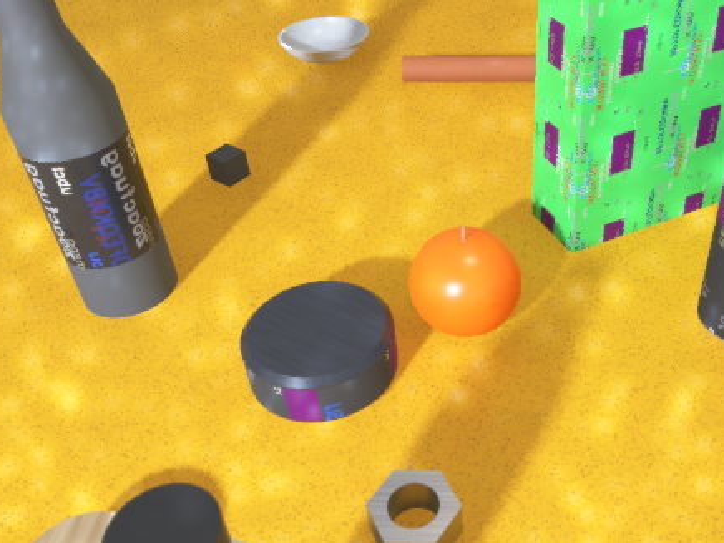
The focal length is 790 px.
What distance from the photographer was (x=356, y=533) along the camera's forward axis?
0.379 m

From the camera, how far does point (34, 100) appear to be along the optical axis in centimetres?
43.1

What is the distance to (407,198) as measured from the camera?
591mm

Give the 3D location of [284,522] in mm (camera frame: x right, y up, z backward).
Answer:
(-36, -121, -390)

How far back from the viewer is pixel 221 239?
57.5 cm

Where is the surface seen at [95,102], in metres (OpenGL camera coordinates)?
(-0.141, 0.091, -0.443)

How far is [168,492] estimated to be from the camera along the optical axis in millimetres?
220

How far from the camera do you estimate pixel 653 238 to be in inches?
20.58

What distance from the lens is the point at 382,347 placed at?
426 millimetres

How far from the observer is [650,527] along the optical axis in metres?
0.360

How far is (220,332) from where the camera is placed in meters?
0.500
